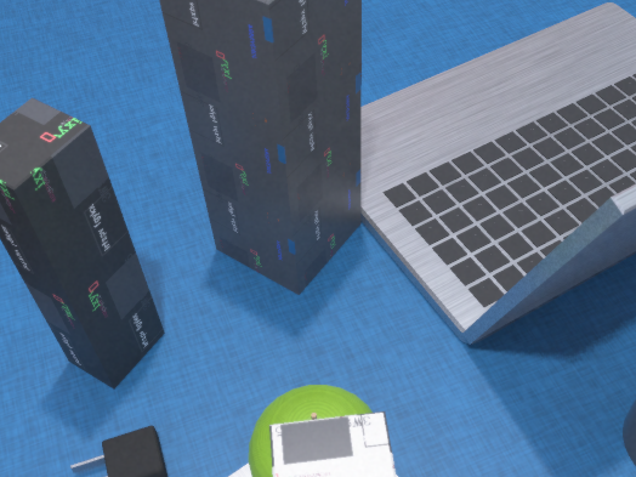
Point x=284, y=473 is it farther from camera than the plug near x=128, y=463? Yes or no?

No.

Please tell me the depth of the laptop near x=561, y=151 as seen from the camera. Measure in cm. No need to be exact.

55cm.

Can you tell if point x=488, y=79 is more than 100cm away from the camera? Yes or no?

No.

What's the depth of the box near x=66, y=236 in this frame, in cm? No need to be exact.

37cm.

depth check: point x=597, y=96 vs point x=57, y=28, which is farther

Point x=57, y=28.

Which object has the greater depth, point x=57, y=228 or point x=239, y=378?

Point x=239, y=378.

From the viewpoint of this shot, is point x=234, y=131 under 70cm away? Yes or no?

Yes.

